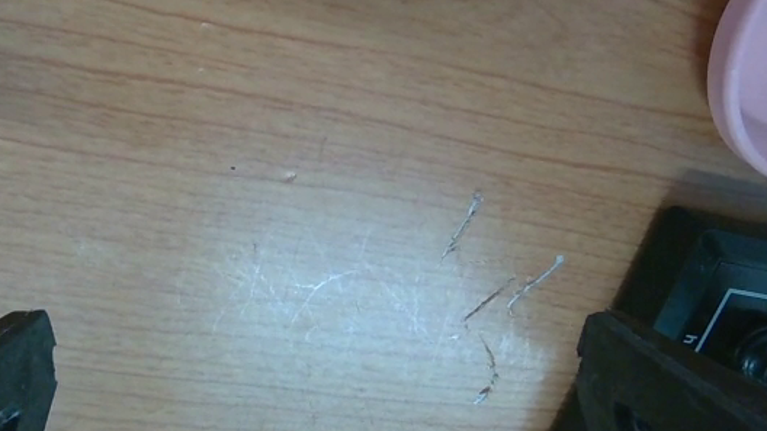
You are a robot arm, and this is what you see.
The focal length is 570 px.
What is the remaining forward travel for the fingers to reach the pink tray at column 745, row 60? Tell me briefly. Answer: Looks like 6.3 cm.
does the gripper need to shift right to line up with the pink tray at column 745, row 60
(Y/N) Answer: Y.
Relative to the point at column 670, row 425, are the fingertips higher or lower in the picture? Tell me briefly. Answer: The fingertips are higher in the picture.
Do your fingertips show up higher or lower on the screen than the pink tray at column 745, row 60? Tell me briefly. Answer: The fingertips are lower in the picture.
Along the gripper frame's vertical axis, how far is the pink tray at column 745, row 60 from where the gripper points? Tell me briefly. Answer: Looks like 3.1 cm up.
